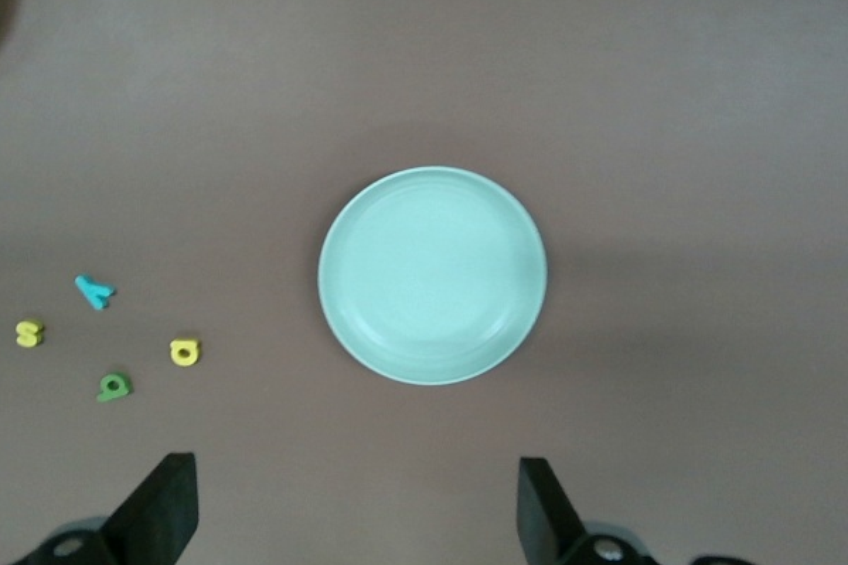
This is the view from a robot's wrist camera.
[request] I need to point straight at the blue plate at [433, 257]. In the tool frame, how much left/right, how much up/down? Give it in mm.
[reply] 46 millimetres to the right, 32 millimetres up
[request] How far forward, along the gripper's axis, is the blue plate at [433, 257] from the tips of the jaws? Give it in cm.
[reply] Approx. 33.7 centimetres
